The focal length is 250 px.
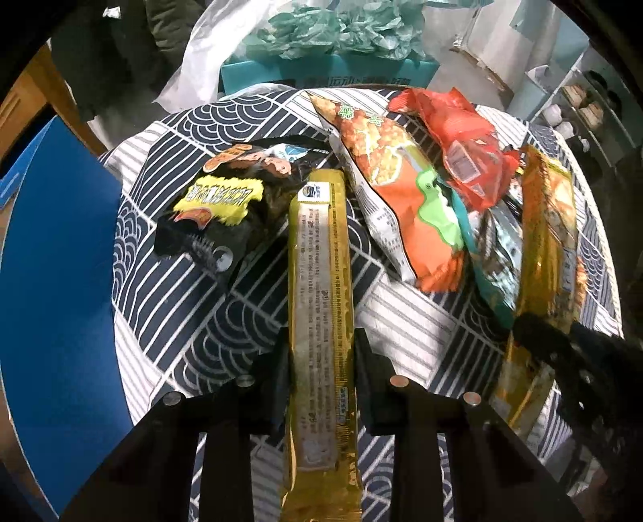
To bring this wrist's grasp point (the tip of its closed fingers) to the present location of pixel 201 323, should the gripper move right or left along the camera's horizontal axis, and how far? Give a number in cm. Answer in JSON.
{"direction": "left", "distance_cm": 7.4}

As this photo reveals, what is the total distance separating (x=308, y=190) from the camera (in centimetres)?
13.4

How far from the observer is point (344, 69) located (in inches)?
10.25

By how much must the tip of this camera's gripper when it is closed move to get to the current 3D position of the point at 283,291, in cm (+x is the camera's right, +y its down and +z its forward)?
(-2.3, -2.1, 2.6)

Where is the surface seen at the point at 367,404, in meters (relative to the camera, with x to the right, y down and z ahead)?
(0.016, 0.045, 0.073)

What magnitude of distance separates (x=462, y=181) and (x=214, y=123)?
0.205m

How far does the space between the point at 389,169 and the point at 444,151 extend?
0.066 metres

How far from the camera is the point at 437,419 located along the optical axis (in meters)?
0.061

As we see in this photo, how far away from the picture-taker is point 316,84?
0.916 feet

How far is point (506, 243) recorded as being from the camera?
15.1cm

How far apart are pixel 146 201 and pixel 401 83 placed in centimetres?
39.7

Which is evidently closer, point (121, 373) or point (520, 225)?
point (121, 373)

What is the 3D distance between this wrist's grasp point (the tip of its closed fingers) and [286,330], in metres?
0.023

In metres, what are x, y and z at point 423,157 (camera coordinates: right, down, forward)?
(0.063, -0.069, 0.130)

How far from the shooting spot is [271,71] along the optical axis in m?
0.239

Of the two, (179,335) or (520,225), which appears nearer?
(179,335)

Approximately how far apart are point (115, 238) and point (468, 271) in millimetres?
296

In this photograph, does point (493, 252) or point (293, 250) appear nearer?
point (293, 250)

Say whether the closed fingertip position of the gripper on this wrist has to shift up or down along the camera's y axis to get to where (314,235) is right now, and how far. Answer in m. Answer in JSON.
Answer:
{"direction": "up", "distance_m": 0.053}

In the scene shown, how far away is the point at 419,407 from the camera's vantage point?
62 mm

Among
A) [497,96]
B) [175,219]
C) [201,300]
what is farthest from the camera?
[497,96]

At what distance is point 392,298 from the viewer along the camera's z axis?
0.166 meters

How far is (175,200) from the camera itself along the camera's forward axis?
13.1 cm

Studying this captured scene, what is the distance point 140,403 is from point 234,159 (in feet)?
0.583

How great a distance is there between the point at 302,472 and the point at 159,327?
120mm

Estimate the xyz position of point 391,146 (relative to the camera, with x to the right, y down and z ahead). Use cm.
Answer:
(4.3, -7.5, 13.1)

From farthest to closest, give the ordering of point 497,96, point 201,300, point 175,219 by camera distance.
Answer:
point 497,96 → point 201,300 → point 175,219
